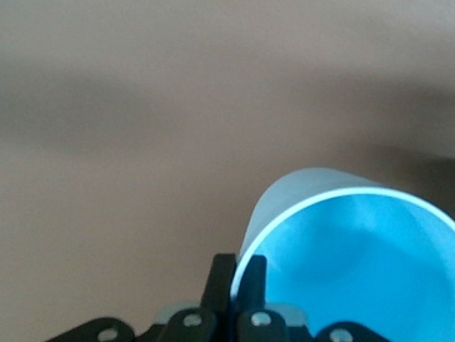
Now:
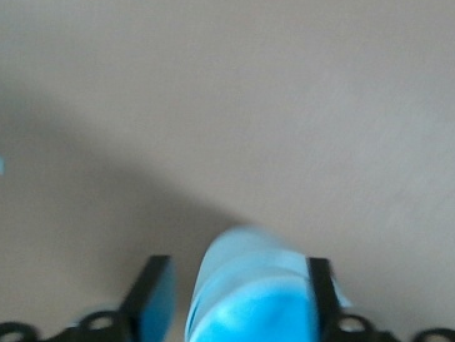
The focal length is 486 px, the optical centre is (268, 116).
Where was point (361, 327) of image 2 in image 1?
on the gripper
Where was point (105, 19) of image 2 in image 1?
[377, 76]
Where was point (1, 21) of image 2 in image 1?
[321, 100]
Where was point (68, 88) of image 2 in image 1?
[368, 123]
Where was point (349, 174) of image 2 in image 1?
out of view
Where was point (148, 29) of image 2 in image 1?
[403, 72]
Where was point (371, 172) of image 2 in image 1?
out of view
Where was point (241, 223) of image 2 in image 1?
out of view
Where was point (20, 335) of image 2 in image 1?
on the gripper
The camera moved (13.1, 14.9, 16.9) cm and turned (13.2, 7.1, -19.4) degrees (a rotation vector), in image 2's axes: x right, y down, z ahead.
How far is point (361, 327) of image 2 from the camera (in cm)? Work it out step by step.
In image 1: it moves with the camera, so can't triangulate
Depth ≈ 11.5 cm
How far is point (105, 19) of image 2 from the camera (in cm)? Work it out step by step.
In image 1: (377, 76)
Lens distortion: small
Without the rotation = (377, 76) rotated by (-13.2, -7.1, 19.4) degrees = (305, 215)
Disparity in x = 305 − 105 = 200 px
Pixels from centre = 305 − 268 = 37 px
Depth = (focal length × move right − pixels from centre × move ahead) / disparity = (486 × 13.1 − 37 × 16.9) / 200 = (6366.6 − 625.3) / 200 = 5741.3 / 200 = 28.7 cm
